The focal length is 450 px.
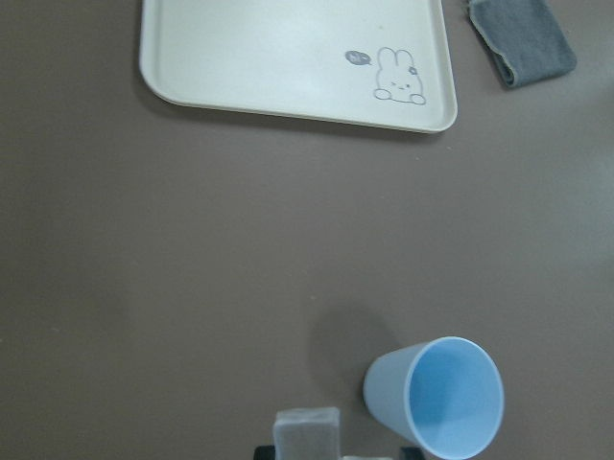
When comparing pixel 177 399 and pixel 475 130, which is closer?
pixel 177 399

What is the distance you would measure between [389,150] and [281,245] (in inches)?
5.85

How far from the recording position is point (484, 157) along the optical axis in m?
0.47

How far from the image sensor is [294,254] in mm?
370

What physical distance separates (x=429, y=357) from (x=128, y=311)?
230mm

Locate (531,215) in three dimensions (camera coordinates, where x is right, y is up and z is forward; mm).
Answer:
(236, 18, 470)

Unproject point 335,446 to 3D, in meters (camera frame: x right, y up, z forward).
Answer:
(0.010, -0.078, 0.163)

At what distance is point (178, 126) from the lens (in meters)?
0.36

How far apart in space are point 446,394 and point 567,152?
0.34 m

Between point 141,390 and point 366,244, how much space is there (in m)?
0.21

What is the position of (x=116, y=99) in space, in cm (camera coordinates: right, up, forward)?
(-15.1, 10.6, 35.4)

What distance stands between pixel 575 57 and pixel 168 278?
0.54 m

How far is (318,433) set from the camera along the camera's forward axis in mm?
161

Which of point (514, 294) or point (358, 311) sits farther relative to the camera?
point (514, 294)

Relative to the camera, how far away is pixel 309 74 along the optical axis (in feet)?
1.38

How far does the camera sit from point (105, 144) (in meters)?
0.34

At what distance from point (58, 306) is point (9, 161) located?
110 mm

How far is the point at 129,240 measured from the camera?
0.33m

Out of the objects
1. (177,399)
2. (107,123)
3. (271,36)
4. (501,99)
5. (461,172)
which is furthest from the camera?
(501,99)

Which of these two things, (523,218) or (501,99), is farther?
(501,99)

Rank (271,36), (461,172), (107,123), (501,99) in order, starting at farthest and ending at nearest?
(501,99), (461,172), (271,36), (107,123)

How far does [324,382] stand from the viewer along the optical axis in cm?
35.0

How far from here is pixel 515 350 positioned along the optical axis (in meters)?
0.42
